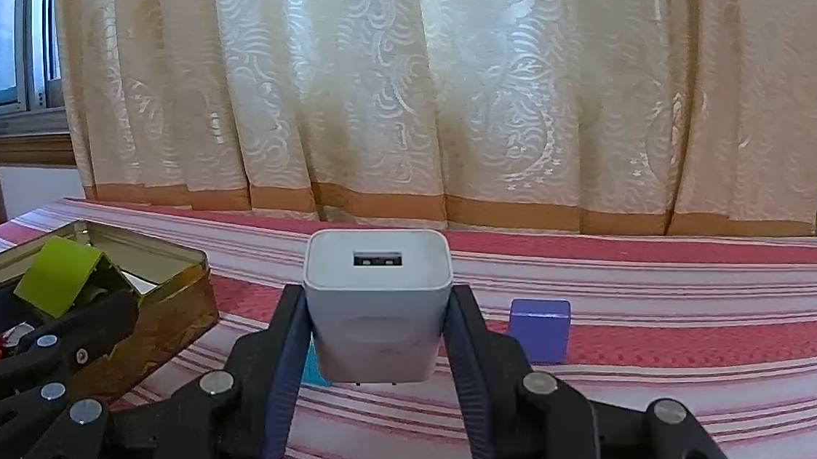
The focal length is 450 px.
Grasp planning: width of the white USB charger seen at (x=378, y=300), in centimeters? Just about 3.5 cm.
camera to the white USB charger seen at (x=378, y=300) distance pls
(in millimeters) That's 107 mm.
